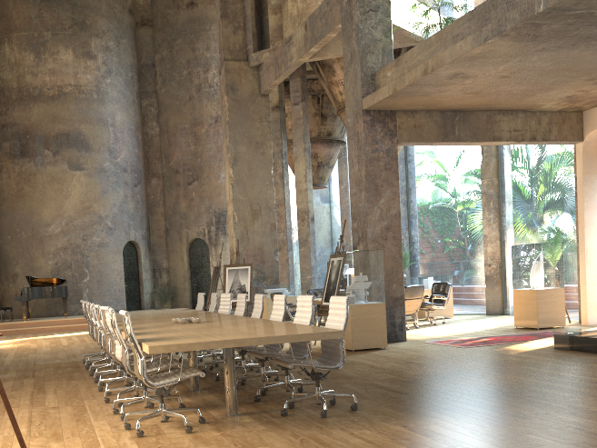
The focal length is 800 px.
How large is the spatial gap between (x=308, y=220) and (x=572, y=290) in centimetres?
2028

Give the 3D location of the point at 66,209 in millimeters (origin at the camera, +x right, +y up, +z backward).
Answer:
(-7144, 432, -24816)

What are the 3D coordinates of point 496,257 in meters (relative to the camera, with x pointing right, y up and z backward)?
(4.65, -0.80, -18.87)

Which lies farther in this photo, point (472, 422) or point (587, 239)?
point (587, 239)

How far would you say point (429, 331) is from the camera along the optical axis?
15.3m

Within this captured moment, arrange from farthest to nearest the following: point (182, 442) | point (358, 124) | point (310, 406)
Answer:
point (358, 124) → point (310, 406) → point (182, 442)

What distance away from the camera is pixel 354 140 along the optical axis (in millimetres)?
13750

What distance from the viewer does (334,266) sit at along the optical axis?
5143 centimetres

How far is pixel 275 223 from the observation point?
20101 mm

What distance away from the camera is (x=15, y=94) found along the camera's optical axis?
25076 mm

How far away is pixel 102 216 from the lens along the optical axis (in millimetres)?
25258

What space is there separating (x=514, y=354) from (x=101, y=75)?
1875cm

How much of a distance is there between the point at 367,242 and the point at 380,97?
7.60 feet

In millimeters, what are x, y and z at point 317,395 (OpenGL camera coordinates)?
(172, -1531, -7017)

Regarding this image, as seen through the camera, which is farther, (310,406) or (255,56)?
(255,56)

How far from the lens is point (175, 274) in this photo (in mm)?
27204

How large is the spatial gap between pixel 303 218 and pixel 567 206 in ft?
72.3

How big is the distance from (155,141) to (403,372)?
1992cm

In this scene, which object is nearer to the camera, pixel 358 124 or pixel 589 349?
pixel 589 349

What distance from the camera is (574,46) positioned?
10.3 meters

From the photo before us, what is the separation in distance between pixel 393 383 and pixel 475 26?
15.7ft

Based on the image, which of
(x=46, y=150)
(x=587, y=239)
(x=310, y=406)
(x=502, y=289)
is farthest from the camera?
(x=46, y=150)

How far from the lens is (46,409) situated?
7999 millimetres
